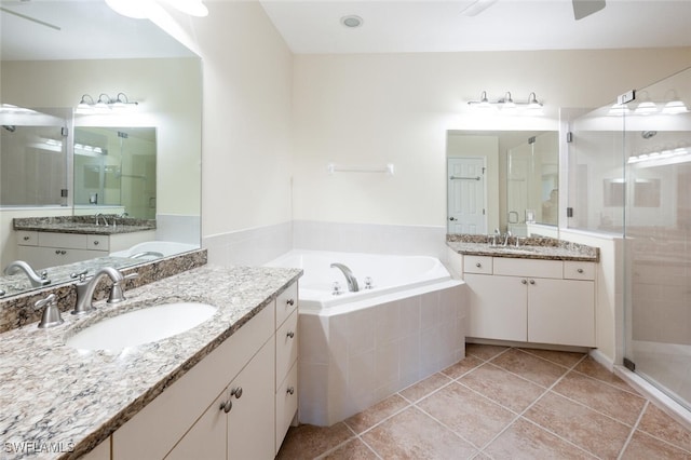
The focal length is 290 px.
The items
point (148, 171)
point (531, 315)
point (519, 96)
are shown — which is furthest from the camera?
point (519, 96)

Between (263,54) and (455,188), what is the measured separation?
2.04 metres

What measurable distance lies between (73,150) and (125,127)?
24 centimetres

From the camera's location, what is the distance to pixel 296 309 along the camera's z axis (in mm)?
1448

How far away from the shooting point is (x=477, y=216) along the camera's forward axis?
2766 mm

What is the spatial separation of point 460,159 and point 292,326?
227cm

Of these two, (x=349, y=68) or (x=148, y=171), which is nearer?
(x=148, y=171)

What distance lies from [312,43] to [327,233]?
5.97 ft

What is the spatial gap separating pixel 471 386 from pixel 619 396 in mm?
866

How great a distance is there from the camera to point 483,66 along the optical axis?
2.70 meters

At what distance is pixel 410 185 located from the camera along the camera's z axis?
2.83m

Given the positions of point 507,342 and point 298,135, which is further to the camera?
point 298,135

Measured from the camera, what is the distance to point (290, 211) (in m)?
2.96

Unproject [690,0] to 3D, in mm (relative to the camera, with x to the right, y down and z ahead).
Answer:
(2436, -1620, 2014)

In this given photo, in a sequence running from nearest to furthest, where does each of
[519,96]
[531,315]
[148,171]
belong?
[148,171], [531,315], [519,96]

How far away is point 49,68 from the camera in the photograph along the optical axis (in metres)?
0.87

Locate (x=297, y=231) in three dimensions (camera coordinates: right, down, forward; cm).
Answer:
(-50, 2, 298)

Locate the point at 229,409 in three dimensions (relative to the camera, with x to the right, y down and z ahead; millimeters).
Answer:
(-330, 512, 812)

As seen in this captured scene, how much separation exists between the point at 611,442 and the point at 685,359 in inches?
32.8

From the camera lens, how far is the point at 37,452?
14.5 inches

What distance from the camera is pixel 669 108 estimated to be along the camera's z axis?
1813 millimetres

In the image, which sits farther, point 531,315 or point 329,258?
point 329,258

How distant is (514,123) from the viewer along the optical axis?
2.69 meters
